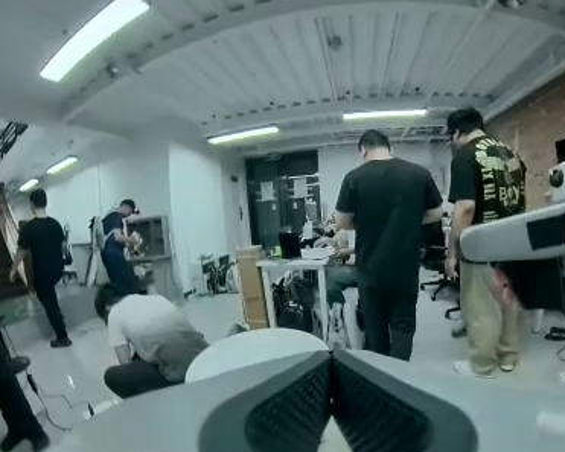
Q: Is the camera more than 7 metres away from the spot at pixel (180, 102)?
A. Yes B. No
A: B
Q: Is the camera more than 7 metres away from the spot at pixel (215, 168)?
A. No B. Yes
A: A
Q: Is the camera more than 1.6 metres away from the spot at pixel (180, 222)?
A. Yes B. No
A: A
Q: Is the camera more than 1 metre away from the spot at pixel (486, 102)?
A. No B. Yes
A: B
Q: Is the camera more than 8 metres away from the spot at pixel (165, 186)?
A. Yes B. No
A: B
Q: Is the camera more than 6 metres away from the spot at pixel (320, 96)?
A. No B. Yes
A: A
Q: Judging from the image, how far is the spot at pixel (215, 168) from the spot at pixel (486, 102)?
A. 4.97 metres B. 9.57 metres C. 2.58 metres
A: A
Q: Give the depth of the spot at pixel (427, 72) relative to the camera.
A. 2.27 metres B. 0.54 metres C. 0.26 metres D. 1.11 metres
A: A
